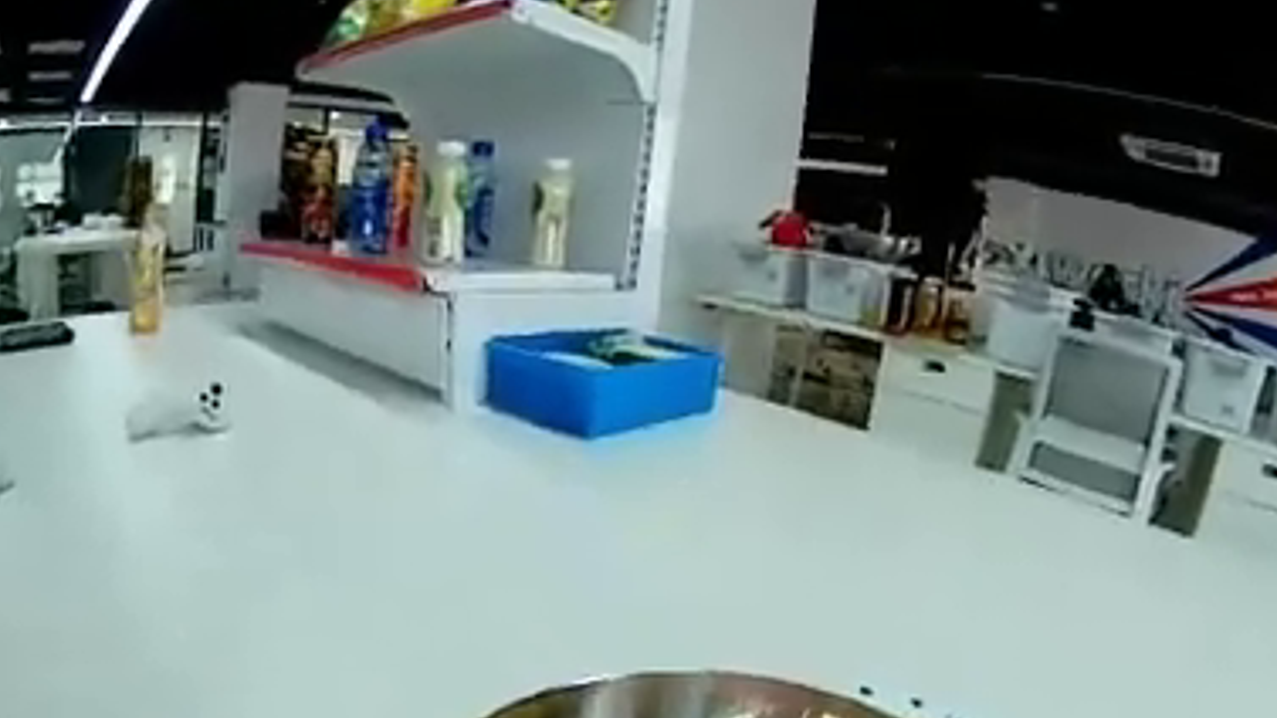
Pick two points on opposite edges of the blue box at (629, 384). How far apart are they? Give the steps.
Actual span ≈ 30.9 cm
Edges: (489, 384), (716, 384)
Span in pixels = 716 - 489 = 227 px
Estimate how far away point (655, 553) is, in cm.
56.5
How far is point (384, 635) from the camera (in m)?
0.410
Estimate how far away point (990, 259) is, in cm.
604.4
